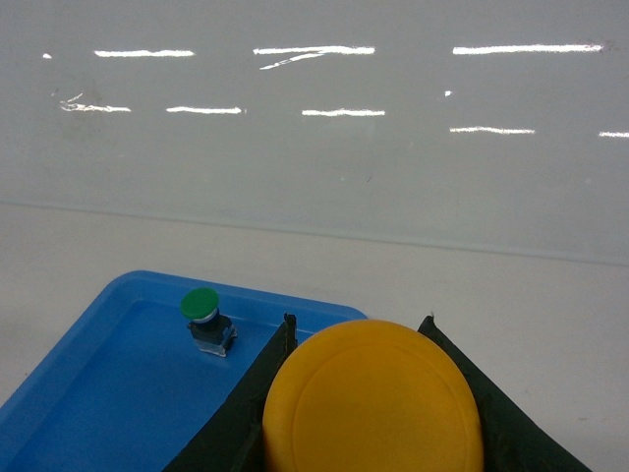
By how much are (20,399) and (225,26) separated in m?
0.470

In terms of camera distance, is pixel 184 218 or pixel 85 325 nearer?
pixel 85 325

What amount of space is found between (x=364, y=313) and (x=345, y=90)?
0.274 m

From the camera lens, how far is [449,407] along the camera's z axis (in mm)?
68

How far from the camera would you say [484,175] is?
1.597ft

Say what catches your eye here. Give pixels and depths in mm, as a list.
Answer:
- yellow button (373, 403): 67 mm
- blue box (99, 393): 406 mm

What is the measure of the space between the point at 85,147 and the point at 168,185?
0.153m

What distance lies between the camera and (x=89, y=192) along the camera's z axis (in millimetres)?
653

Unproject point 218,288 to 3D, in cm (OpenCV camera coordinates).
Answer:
(-11.5, 4.8, 45.5)

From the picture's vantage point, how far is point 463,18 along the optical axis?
1.422 feet

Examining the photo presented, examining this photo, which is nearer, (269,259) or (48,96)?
(269,259)

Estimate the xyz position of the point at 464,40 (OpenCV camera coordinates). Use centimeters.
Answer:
(16.4, -23.3, 44.1)

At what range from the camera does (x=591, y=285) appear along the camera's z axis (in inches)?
17.87

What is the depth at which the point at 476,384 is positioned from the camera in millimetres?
75

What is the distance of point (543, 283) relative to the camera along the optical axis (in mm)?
462

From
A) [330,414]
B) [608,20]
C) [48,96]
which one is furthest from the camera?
[48,96]

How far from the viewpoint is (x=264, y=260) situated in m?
0.530

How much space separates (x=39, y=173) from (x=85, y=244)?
185 millimetres
